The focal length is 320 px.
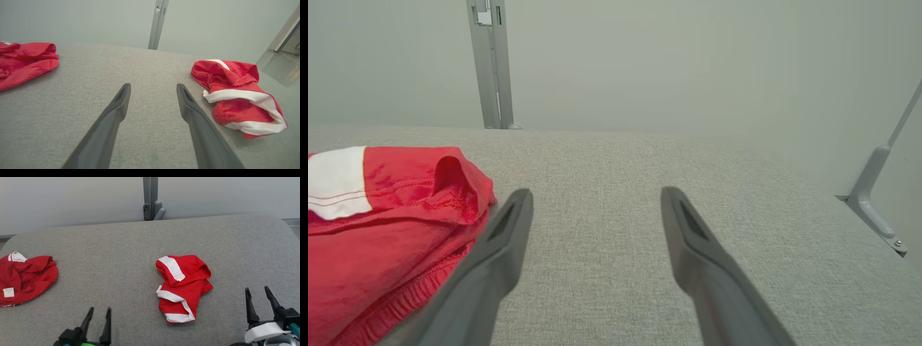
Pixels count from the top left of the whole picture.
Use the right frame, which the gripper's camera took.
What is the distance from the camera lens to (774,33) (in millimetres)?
715

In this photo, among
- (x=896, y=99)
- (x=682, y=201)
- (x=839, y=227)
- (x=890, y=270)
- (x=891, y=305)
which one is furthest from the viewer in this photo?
(x=896, y=99)

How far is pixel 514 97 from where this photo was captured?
0.75m

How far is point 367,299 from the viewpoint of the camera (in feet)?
0.51

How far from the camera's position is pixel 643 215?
1.028ft

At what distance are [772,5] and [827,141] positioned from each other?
38.7 centimetres

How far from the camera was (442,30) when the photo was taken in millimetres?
647

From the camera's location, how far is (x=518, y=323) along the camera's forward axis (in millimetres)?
205

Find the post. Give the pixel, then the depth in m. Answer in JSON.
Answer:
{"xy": [488, 28], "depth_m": 0.657}

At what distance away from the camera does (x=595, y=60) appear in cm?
71.7

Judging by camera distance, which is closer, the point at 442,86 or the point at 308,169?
the point at 308,169

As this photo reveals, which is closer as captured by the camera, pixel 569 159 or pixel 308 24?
pixel 569 159

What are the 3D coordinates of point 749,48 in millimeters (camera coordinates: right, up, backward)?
(291, 272, -728)

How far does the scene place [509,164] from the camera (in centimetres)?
36.1

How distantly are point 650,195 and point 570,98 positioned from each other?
48.2 cm

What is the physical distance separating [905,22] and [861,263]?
707 millimetres

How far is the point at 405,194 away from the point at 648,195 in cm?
22.5

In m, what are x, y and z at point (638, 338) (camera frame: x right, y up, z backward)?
(0.015, -0.107, -0.210)
